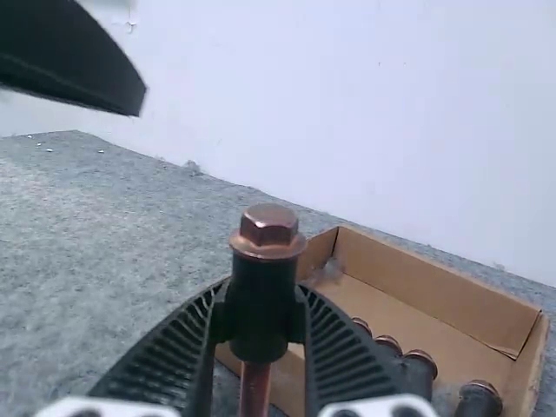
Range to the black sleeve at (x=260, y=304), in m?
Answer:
about 0.110 metres
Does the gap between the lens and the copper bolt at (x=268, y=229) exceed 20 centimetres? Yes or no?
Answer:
no
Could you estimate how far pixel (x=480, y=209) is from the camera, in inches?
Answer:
about 15.8 inches
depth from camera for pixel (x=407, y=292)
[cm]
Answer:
about 30.9 centimetres
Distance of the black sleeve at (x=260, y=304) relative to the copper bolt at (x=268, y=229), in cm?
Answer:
about 2.2 centimetres
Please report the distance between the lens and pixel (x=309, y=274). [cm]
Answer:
about 32.5 centimetres
